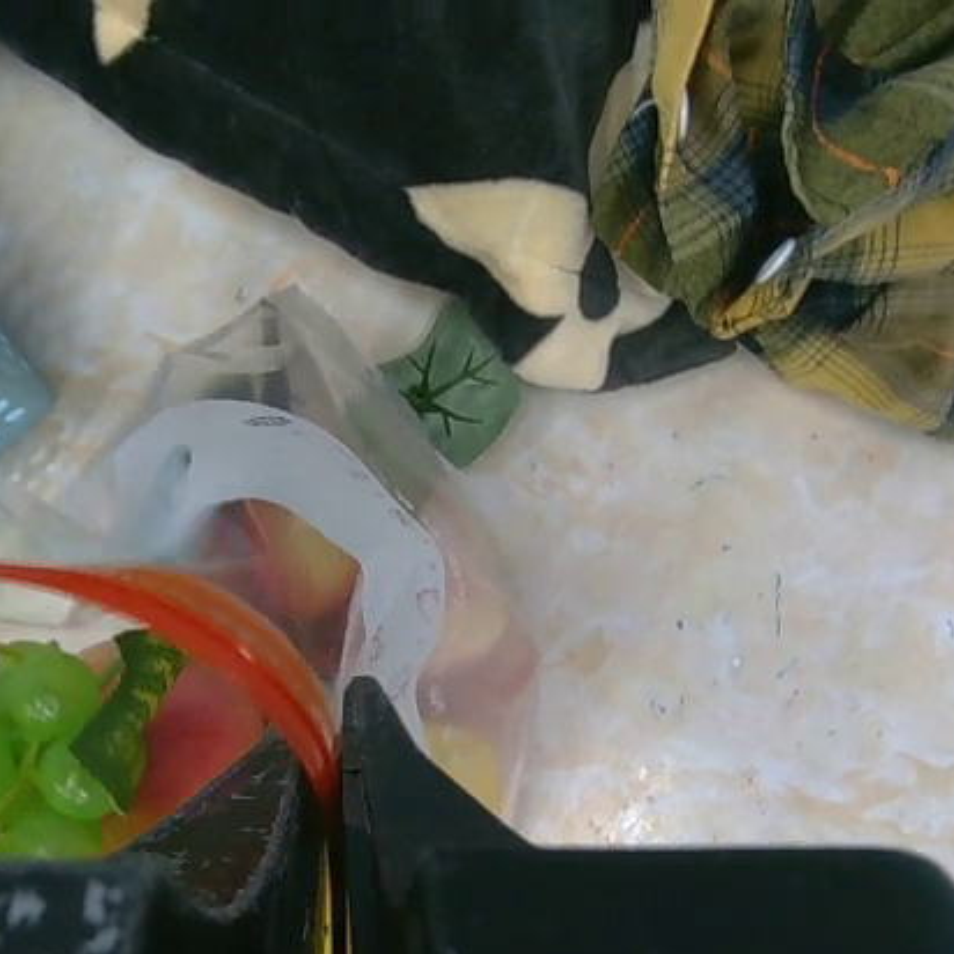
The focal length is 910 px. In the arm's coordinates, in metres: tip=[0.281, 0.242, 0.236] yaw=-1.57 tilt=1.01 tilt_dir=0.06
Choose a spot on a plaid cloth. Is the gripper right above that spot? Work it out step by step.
Plaid cloth: pixel (853, 179)
Where the gripper would land: (394, 685)
Error right in the image: about 0.114 m
Error up in the image: about 0.119 m
Image right, in the arm's axes = (cos(yaw), sin(yaw)) = (cos(-1.57), sin(-1.57)) = (0.001, -1.000)
Image up, in the arm's axes = (-sin(yaw), cos(yaw)) = (1.000, 0.001)
Move = error right * image right + error up * image up = 0.114 * (0.001, -1.000) + 0.119 * (1.000, 0.001) = (0.119, -0.114) m
Target = tip + move = (0.281, 0.242) + (0.119, -0.114) = (0.400, 0.128) m
Length of the move = sqrt(0.119^2 + (-0.114)^2) = 0.165 m
Lined up (within 0.02 m)? 0.165 >= 0.02, so no
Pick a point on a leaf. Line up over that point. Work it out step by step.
Leaf: pixel (457, 380)
Where the gripper would land: (394, 685)
Error right in the image: about 0.025 m
Error up in the image: about 0.124 m
Image right, in the arm's axes = (cos(yaw), sin(yaw)) = (cos(-1.57), sin(-1.57)) = (0.001, -1.000)
Image up, in the arm's axes = (-sin(yaw), cos(yaw)) = (1.000, 0.001)
Move = error right * image right + error up * image up = 0.025 * (0.001, -1.000) + 0.124 * (1.000, 0.001) = (0.124, -0.025) m
Target = tip + move = (0.281, 0.242) + (0.124, -0.025) = (0.405, 0.217) m
Length of the move = sqrt(0.124^2 + (-0.025)^2) = 0.126 m
Lined up to begin with (within 0.02 m)? 0.126 >= 0.02, so no
